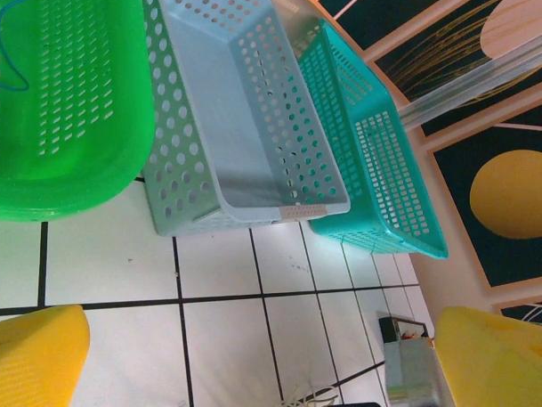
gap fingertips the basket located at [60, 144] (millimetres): 177
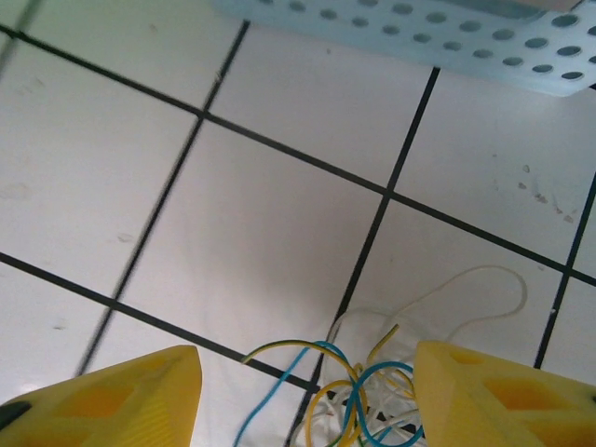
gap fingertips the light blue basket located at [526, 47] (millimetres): 161
